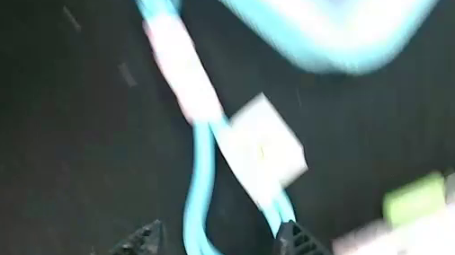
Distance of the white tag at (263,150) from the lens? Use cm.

17.8cm.

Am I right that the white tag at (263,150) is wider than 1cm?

Yes.

